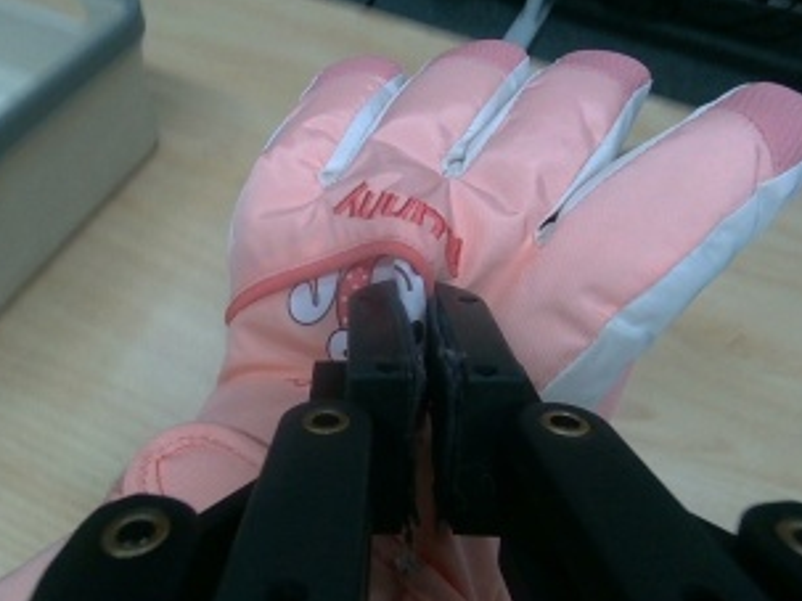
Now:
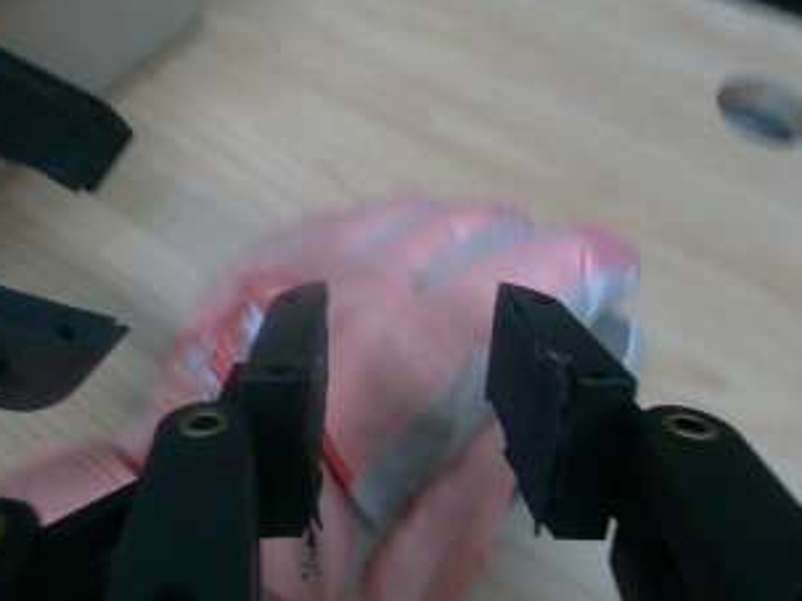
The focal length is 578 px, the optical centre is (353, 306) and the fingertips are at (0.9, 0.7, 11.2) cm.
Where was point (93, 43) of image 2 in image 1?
[71, 183]
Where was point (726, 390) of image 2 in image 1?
[654, 420]
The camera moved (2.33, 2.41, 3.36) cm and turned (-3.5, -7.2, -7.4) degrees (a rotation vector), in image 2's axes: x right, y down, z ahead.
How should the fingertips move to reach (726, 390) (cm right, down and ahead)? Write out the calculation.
In image 1: (654, 420)
Lens distortion: small
Without the rotation = (654, 420) rotated by (3.5, 7.2, 7.4) degrees = (732, 436)
Disparity in y = 436 - 390 = 46 px
Pixels from centre = 436 - 306 = 130 px
Depth = (focal length * move down - pixels from centre * move ahead) / disparity = (578 * 2.41 - 130 * 3.36) / 46 = (1392.98 - 436.8) / 46 = 956.18 / 46 = 20.8 cm
Right of the camera = (x - centre x) * depth / focal length = (726 - 353) * 20.8 / 578 = 13.4 cm
Down from the camera = (y - centre y) * depth / focal length = (390 - 306) * 20.8 / 578 = 3.0 cm
Offset = (right, down, depth) - fingertips = (13.4, 3.0, 20.8) - (0.9, 0.7, 11.2) = (12.5, 2.3, 9.6) cm
Would closing now pinch that exact spot? no
